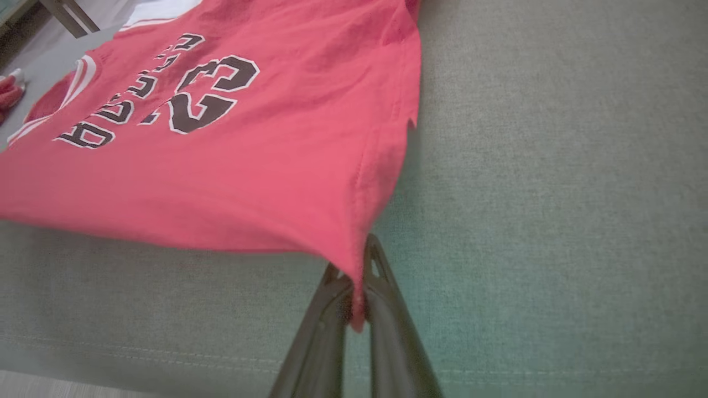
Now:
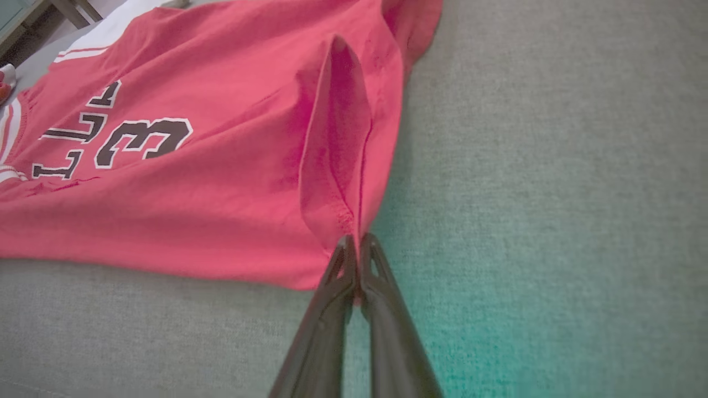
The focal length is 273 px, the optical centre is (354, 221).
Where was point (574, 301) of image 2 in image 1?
[462, 245]
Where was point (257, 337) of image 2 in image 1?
[250, 280]
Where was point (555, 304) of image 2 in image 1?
[450, 248]
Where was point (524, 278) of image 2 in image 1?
[431, 232]
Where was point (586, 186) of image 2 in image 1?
[475, 171]
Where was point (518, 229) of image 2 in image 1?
[429, 200]
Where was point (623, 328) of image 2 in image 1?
[493, 261]
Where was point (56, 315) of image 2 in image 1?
[85, 277]
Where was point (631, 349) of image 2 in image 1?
[497, 275]
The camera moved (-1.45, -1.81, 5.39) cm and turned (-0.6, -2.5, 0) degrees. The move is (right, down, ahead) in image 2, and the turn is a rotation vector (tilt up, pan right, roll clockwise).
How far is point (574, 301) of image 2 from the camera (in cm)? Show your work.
Match in image 1: (462, 245)
Lens distortion: small
Corrected for the turn = (462, 245) rotated by (0.6, 2.5, 0) degrees = (476, 243)
Disparity in x = 476 − 574 = -98 px
Pixels from centre = 476 − 354 = 122 px
Depth = (focal length × move right − pixels from centre × move ahead) / disparity = (273 × (-1.45) − 122 × 5.39) / (-98) = (-395.85 − 657.58) / (-98) = -1053.43 / (-98) = 10.7 cm
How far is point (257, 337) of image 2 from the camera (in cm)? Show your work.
Match in image 1: (250, 280)
Lens distortion: small
Corrected for the turn = (250, 280) rotated by (0.6, 2.5, 0) degrees = (264, 276)
Disparity in y = 276 − 337 = -61 px
Pixels from centre = 276 − 221 = 55 px
Depth = (focal length × move down − pixels from centre × move ahead) / disparity = (273 × (-1.81) − 55 × 5.39) / (-61) = (-494.13 − 296.45) / (-61) = -790.58 / (-61) = 13.0 cm
